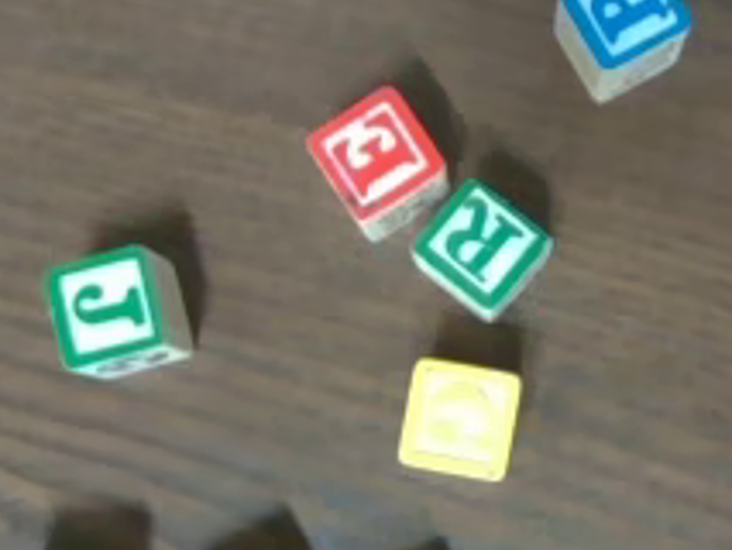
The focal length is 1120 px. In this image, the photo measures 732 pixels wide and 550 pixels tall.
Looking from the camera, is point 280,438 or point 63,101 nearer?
point 280,438

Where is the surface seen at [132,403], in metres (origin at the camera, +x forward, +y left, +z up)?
(0.353, 0.071, -0.040)

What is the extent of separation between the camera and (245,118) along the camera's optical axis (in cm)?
36.2

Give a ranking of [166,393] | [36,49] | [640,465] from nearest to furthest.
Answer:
[640,465] < [166,393] < [36,49]

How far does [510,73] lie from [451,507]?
0.136 meters

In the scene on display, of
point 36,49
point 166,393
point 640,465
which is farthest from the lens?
point 36,49

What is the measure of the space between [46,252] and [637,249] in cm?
18.3

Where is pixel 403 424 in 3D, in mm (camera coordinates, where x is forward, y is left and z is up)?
(341, -12, -46)

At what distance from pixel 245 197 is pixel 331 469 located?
0.290ft

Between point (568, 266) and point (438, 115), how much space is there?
62mm

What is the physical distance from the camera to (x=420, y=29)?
360 millimetres

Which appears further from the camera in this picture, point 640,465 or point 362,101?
point 362,101

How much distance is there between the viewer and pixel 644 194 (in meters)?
0.343

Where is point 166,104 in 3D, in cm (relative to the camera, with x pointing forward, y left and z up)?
(36.6, 6.1, 5.2)

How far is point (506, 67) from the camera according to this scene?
355mm

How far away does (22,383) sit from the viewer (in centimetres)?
35.8

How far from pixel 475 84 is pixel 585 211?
5.3 centimetres

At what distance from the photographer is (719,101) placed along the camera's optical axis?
0.345 meters

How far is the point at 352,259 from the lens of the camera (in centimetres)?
35.1

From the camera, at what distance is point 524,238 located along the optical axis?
0.315 meters

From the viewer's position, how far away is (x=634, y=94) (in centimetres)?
34.8

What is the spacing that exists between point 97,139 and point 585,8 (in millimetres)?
156
